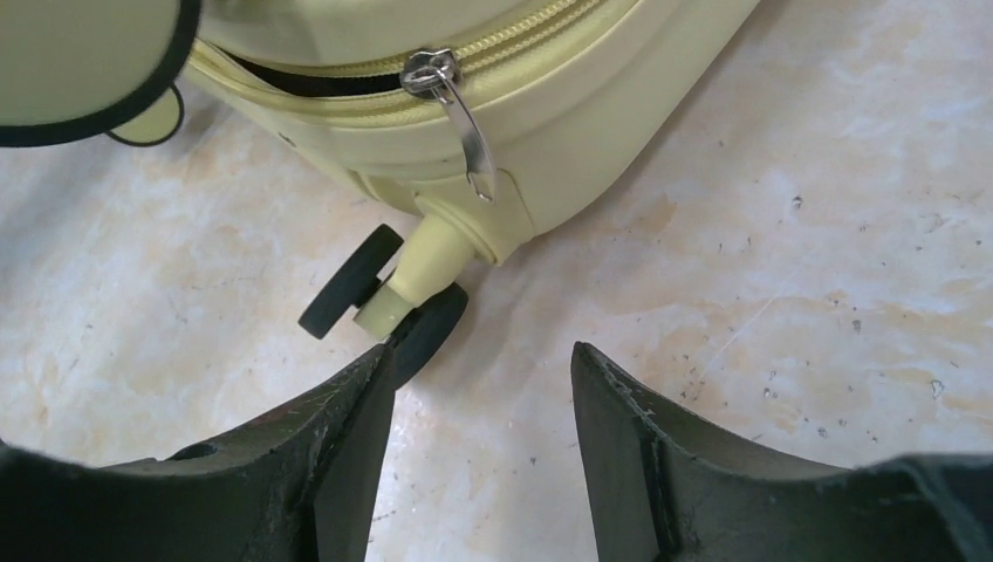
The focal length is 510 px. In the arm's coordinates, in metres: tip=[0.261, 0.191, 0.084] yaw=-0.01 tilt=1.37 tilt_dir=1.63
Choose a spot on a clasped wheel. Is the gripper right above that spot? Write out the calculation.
Clasped wheel: at (422, 333)
Going straight down, the gripper lands at: (541, 413)
Error right in the image ≈ -0.039 m
Error up in the image ≈ 0.027 m
Image right, in the arm's axes = (cos(yaw), sin(yaw)) = (cos(-0.01), sin(-0.01)) = (1.000, -0.010)
Image up, in the arm's axes = (-sin(yaw), cos(yaw)) = (0.010, 1.000)
Move = error right × image right + error up × image up = -0.039 × (1.000, -0.010) + 0.027 × (0.010, 1.000) = (-0.039, 0.027) m
New position = tip + move = (0.261, 0.191) + (-0.039, 0.027) = (0.222, 0.218) m
Length of the move = √((-0.039)² + 0.027²) = 0.047 m
Lined up (within 0.02 m)? 0.047 ≥ 0.02, so no
